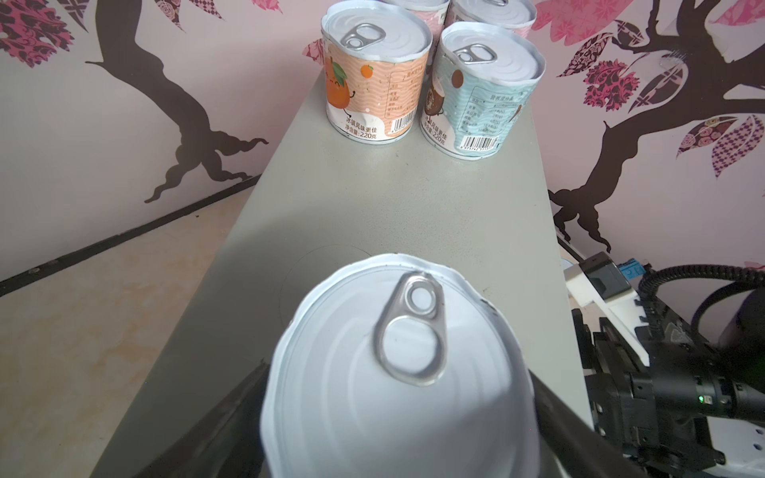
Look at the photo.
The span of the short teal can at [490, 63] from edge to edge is 6.9cm.
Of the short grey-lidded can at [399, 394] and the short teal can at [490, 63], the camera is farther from the short teal can.
